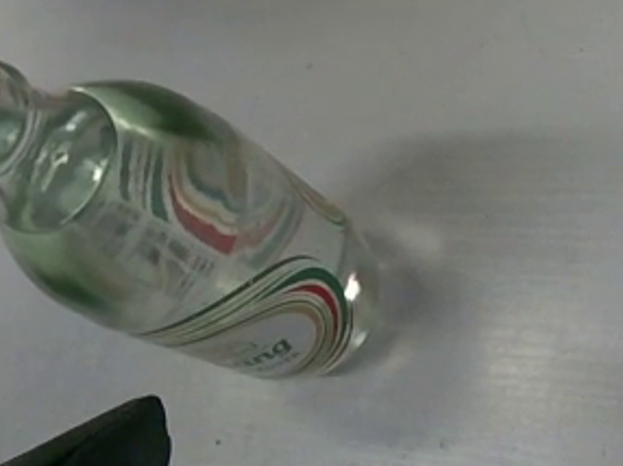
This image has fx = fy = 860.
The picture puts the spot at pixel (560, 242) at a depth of 280 millimetres.
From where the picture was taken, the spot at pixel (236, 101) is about 367 millimetres away.
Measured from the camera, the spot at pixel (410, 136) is 321 millimetres away.
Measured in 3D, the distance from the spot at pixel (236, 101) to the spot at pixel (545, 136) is 134 millimetres.
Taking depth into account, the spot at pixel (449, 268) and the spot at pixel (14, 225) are 148 millimetres apart.
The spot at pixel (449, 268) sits 296 millimetres from the camera.
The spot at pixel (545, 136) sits 295 millimetres from the camera.
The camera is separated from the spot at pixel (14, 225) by 203 millimetres.
